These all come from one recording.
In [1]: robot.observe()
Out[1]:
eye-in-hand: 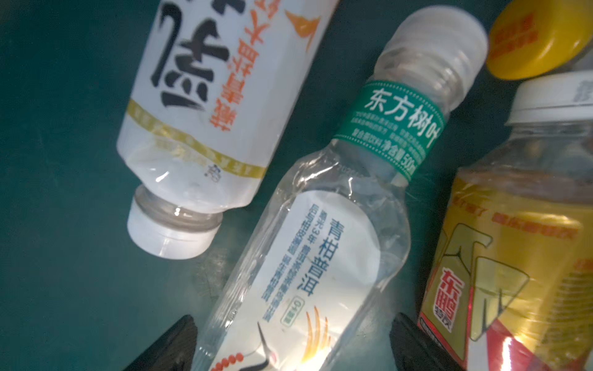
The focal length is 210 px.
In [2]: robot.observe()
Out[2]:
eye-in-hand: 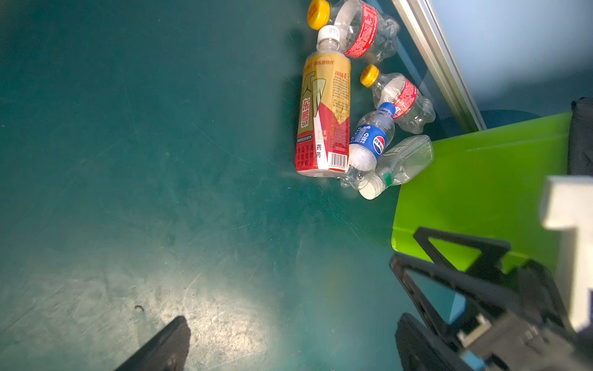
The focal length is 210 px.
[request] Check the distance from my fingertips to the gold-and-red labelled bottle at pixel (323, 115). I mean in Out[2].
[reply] 0.218 m
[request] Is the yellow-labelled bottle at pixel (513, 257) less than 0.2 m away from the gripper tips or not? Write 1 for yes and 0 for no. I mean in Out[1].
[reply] 1
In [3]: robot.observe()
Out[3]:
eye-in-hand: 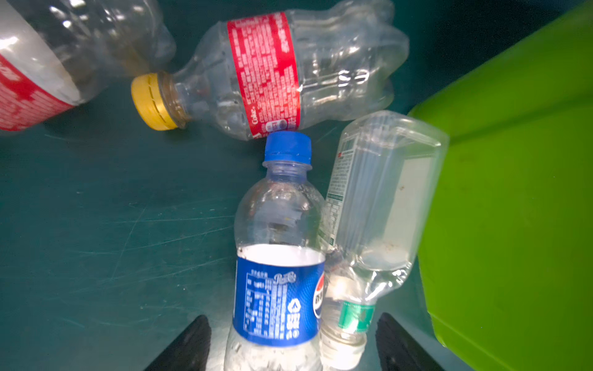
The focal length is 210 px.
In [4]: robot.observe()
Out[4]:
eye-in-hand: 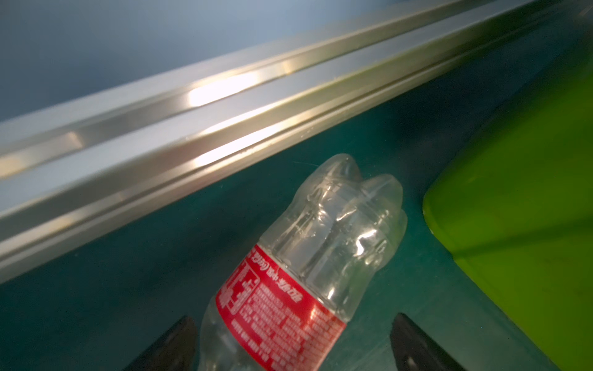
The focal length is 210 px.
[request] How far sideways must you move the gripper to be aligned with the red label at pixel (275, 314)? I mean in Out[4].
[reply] 0.006 m to the left
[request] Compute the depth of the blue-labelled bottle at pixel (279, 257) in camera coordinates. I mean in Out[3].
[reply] 0.113 m
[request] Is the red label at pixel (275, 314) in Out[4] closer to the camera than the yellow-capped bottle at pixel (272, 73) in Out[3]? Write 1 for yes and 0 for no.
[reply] 1
